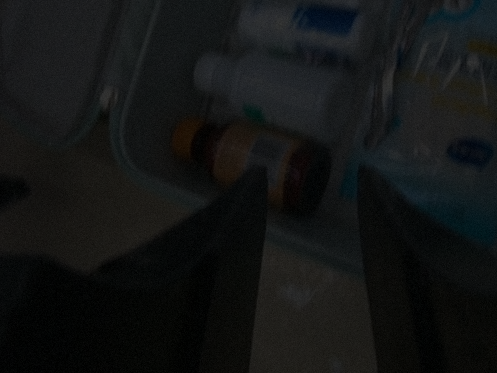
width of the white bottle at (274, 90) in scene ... 3.9 cm
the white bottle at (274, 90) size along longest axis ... 10.4 cm
